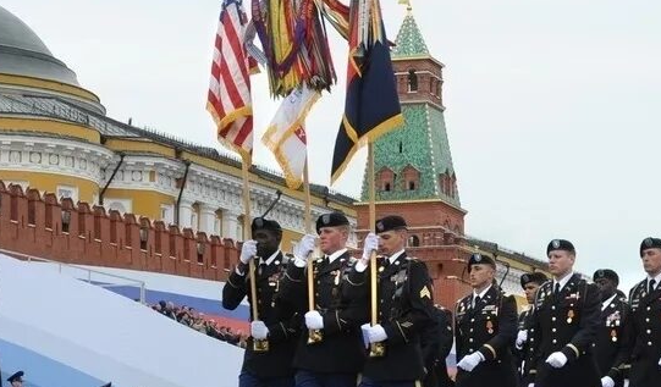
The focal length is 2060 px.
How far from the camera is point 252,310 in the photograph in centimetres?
1194

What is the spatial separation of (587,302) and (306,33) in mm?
3741

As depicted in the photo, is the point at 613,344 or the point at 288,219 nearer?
the point at 613,344

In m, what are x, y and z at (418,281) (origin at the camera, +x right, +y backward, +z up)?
(0.49, -11.40, -0.49)

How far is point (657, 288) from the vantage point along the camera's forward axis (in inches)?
506

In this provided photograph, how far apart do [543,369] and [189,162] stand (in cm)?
3200

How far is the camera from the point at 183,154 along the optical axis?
44386 millimetres

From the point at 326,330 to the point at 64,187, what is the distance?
27640 mm

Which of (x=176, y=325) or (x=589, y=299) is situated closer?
(x=589, y=299)

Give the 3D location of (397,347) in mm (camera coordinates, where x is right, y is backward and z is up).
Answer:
(367, -11288, -843)

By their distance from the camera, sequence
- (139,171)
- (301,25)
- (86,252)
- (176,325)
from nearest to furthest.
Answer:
1. (301,25)
2. (176,325)
3. (86,252)
4. (139,171)

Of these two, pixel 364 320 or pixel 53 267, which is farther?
pixel 53 267

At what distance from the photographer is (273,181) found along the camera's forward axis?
1957 inches

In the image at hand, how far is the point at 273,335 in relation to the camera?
11.6 m

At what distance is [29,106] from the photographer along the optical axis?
35701 mm

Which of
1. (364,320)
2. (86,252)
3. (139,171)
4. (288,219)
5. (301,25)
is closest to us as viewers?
(364,320)

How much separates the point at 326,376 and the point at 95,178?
2881cm

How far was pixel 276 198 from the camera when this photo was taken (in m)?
48.9

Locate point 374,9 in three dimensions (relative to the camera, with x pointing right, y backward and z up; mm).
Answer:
(298, -14012, 1252)

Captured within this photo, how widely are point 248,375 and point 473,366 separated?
1.76 m

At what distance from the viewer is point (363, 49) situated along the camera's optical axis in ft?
45.5

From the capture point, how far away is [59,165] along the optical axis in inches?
1504

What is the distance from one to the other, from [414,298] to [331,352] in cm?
54
